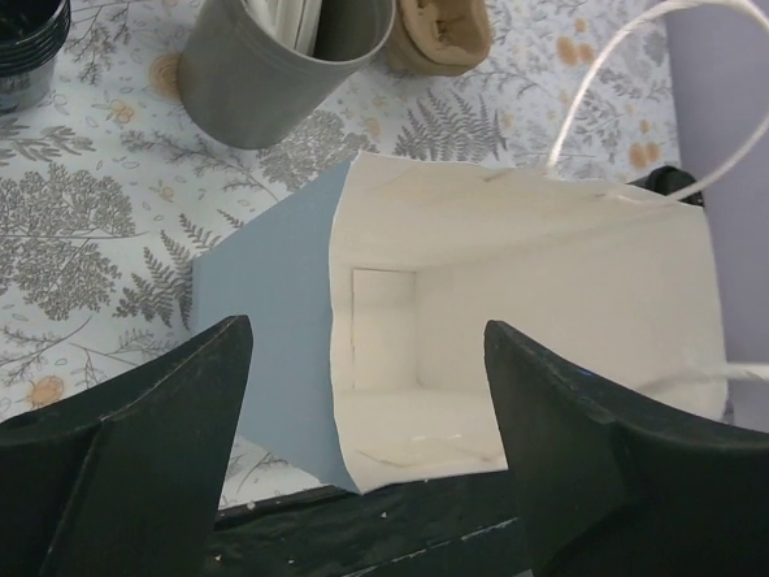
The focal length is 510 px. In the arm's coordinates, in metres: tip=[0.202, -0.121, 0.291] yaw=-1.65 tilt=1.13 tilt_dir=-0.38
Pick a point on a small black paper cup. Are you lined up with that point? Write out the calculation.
Small black paper cup: pixel (18, 11)
Spot straight below the gripper: (310, 335)
Offset right in the picture: about -0.115 m
Offset up in the picture: about 0.200 m
Picture right, in the arm's axes = (cos(yaw), sin(yaw)) = (cos(-1.65), sin(-1.65)) = (-0.079, -0.997)
Picture up, in the arm's axes = (-sin(yaw), cos(yaw)) = (0.997, -0.079)
Move = offset right * picture right + offset up * picture up = -0.115 * (-0.079, -0.997) + 0.200 * (0.997, -0.079) = (0.208, 0.099) m
Target = tip + move = (0.202, -0.121) + (0.208, 0.099) = (0.410, -0.022) m
Distance to move = sqrt(0.208^2 + 0.099^2) = 0.230 m
Lined up (within 0.02 m)? 0.230 >= 0.02, so no
